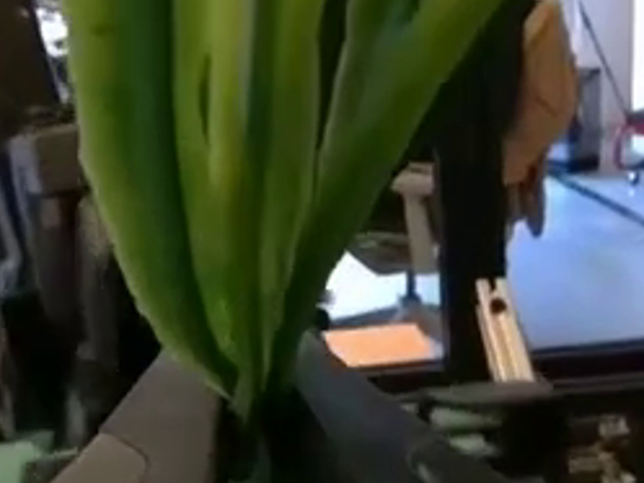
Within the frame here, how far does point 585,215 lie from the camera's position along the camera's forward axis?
383.0 centimetres

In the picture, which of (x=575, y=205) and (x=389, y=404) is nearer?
(x=389, y=404)

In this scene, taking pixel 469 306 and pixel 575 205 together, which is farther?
pixel 575 205

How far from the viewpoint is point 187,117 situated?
0.247 feet

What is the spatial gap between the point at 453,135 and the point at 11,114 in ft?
1.021

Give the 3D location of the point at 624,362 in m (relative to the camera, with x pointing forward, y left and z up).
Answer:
(0.661, -0.216, -0.088)

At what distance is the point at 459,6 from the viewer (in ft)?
0.240

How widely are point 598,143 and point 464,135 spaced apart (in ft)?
13.185

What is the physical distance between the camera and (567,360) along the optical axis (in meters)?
0.658

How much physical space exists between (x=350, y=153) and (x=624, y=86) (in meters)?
4.459

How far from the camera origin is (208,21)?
7.2 cm

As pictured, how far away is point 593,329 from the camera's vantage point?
2.771m

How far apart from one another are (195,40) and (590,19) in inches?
179.23

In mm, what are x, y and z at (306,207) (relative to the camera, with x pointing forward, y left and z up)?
(80, 2, 3)

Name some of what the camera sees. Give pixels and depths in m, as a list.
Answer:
- long leaves (265, 40): 0.071 m

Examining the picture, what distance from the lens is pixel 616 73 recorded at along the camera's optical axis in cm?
427.0

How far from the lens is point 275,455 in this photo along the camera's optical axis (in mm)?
88

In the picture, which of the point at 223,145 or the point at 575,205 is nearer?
the point at 223,145
